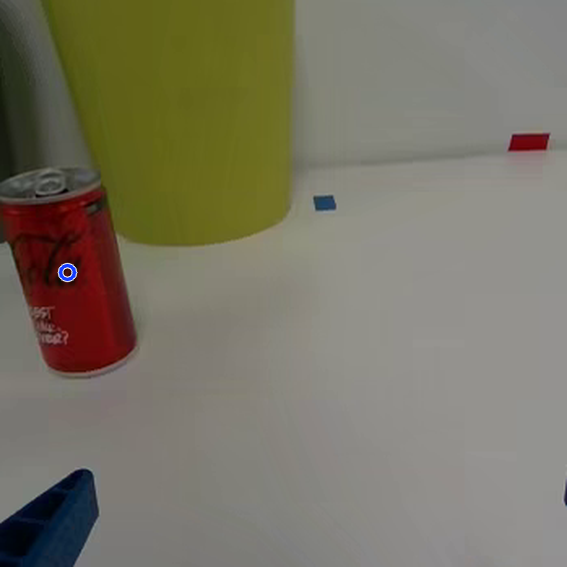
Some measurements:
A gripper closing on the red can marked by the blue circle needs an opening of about 5.0 cm.
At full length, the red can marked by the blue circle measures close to 11.4 cm.
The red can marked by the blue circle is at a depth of 32.1 cm.
